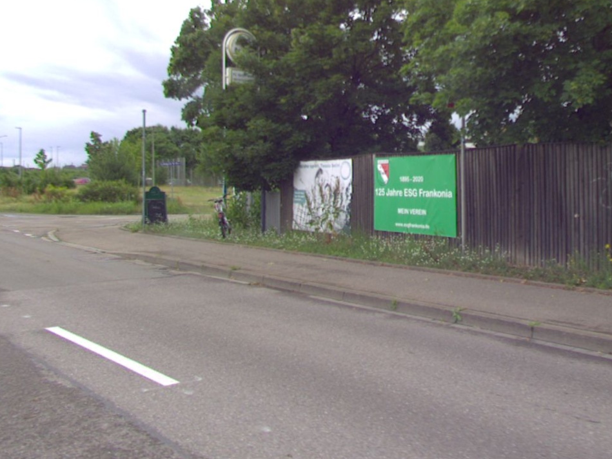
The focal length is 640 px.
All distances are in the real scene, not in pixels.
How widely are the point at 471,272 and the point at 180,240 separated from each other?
9933 millimetres

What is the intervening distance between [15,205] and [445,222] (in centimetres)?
4620

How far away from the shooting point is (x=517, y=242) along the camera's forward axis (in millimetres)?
10284

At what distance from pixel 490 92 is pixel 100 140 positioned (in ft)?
174

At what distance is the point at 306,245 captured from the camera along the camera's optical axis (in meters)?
13.5

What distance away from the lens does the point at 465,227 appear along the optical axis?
36.9 feet

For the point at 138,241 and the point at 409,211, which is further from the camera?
the point at 138,241

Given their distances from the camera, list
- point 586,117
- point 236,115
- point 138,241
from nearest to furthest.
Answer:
point 586,117 → point 236,115 → point 138,241

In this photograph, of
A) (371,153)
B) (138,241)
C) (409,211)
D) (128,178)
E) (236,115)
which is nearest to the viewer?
(409,211)

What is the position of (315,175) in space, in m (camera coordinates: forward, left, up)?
(15.52, -0.24, 1.25)

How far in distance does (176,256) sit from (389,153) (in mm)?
5646

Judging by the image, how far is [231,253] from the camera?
14.2 m

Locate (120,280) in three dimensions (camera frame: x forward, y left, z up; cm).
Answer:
(1124, 299, -80)

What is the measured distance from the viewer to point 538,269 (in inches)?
353

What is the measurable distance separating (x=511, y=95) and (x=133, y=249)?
440 inches

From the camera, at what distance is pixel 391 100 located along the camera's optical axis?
15.6 m

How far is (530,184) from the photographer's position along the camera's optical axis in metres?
10.00

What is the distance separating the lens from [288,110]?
605 inches

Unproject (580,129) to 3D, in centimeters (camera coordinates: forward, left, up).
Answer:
(903, -406, 143)

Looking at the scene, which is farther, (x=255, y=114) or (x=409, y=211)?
(x=255, y=114)

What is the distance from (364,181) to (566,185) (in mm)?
5271

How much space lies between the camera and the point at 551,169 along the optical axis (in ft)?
31.4

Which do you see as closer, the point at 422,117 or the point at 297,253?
the point at 297,253
